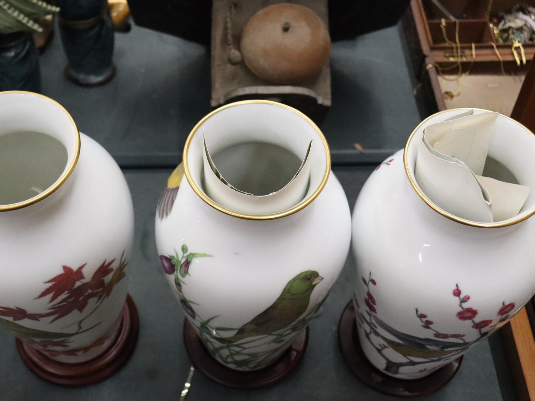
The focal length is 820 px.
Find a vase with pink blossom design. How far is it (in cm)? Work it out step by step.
Location: (445, 257)
Endpoints: (373, 366), (532, 133)
Apparent size = √((532 − 373)² + (366 − 133)²) = 282 px
True size ≈ 24.9 cm
Distance = focal length × true size / apparent size = 820 × 24.9 / 282 = 72.4 cm
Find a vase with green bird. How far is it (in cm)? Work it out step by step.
Location: (250, 241)
Endpoints: (242, 369), (261, 100)
Apparent size = √((261 − 242)² + (369 − 100)²) = 270 px
True size ≈ 23.7 cm
Distance = focal length × true size / apparent size = 820 × 23.7 / 270 = 72.0 cm
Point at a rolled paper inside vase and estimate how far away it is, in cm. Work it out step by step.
Location: (465, 168)
Endpoints: (435, 122), (499, 221)
Apparent size = √((499 − 435)² + (221 − 122)²) = 118 px
True size ≈ 10.0 cm
Distance = focal length × true size / apparent size = 820 × 10.0 / 118 = 69.5 cm
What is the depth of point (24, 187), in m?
0.843
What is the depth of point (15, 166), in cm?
81.3
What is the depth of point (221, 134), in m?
0.743
